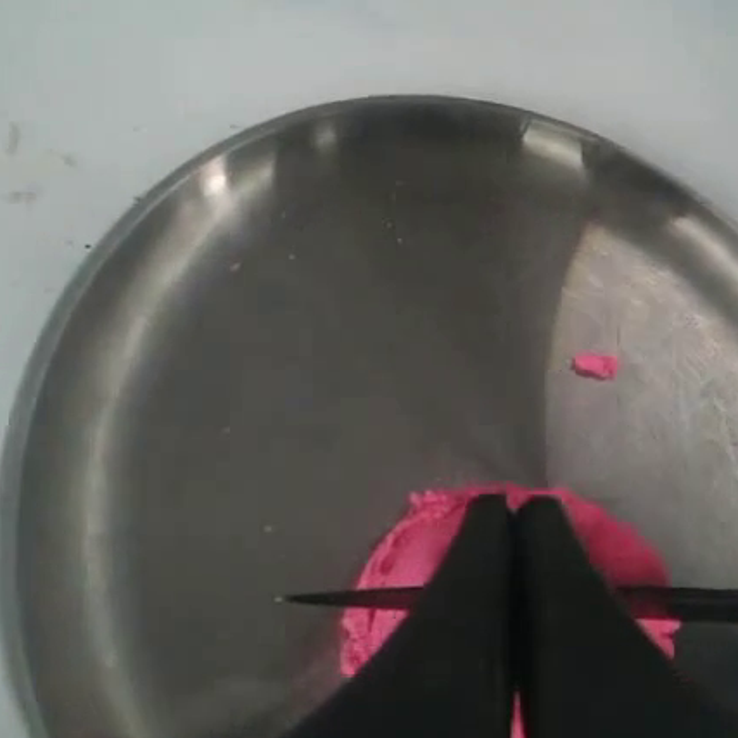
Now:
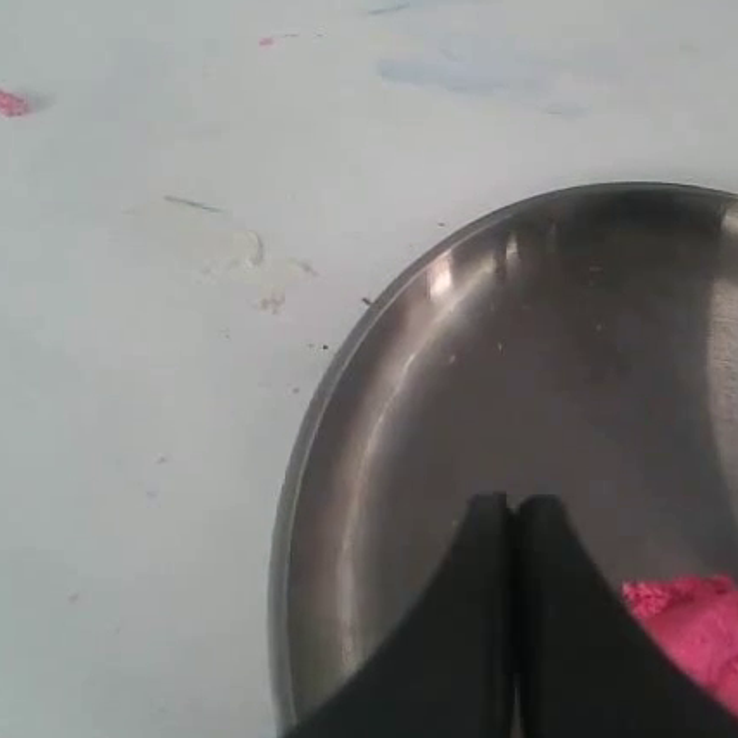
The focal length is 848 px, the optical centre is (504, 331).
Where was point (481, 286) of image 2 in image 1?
[264, 191]
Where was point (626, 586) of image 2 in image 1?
[414, 495]
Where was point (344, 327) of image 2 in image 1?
[110, 227]
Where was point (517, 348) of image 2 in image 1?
[309, 257]
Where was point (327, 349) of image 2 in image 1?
[88, 247]
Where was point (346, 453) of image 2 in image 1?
[99, 355]
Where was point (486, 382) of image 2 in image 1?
[272, 290]
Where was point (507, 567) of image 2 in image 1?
on the gripper
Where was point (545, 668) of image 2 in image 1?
on the gripper
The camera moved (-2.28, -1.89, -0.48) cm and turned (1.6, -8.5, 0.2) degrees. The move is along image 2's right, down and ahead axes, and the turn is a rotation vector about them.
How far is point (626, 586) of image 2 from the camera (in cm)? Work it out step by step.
Same point in image 1: (414, 495)
Lens distortion: small
Corrected for the turn = (414, 495) rotated by (-1.6, 8.5, -0.2) degrees = (541, 519)
Parallax in x = 541 − 626 = -85 px
Pixels from centre = 541 − 504 = 37 px
Depth = (focal length × move right − pixels from centre × move ahead) / parallax = (848 × (-2.28) − 37 × (-0.48)) / (-85) = (-1933.44 − (-17.76)) / (-85) = -1915.68 / (-85) = 22.5 cm
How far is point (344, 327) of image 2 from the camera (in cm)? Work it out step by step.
Same point in image 1: (110, 227)
Lens distortion: small
Corrected for the turn = (110, 227) rotated by (-1.6, 8.5, -0.2) degrees = (255, 257)
Parallax in x = 255 − 344 = -89 px
Pixels from centre = 255 − 504 = -249 px
Depth = (focal length × move right − pixels from centre × move ahead) / parallax = (848 × (-2.28) − (-249) × (-0.48)) / (-89) = (-1933.44 − 119.52) / (-89) = -2052.96 / (-89) = 23.1 cm
